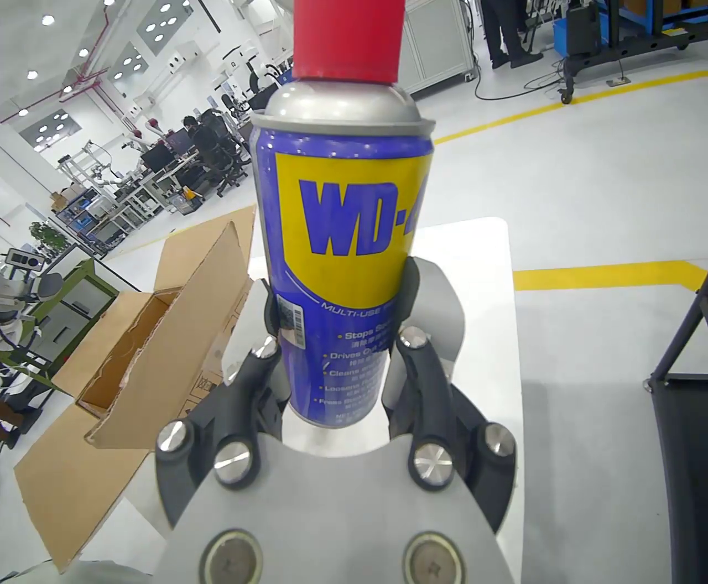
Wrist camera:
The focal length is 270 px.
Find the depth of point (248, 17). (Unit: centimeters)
Approximately 419.3 cm.
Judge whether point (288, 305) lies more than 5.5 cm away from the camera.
yes
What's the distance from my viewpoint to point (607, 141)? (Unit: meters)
It's roughly 1.283 m from the lens.
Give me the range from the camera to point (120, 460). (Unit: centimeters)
26.8 cm, roughly.
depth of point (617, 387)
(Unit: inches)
It's 27.5 in away.
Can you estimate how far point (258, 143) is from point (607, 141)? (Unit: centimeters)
approx 201.8 cm
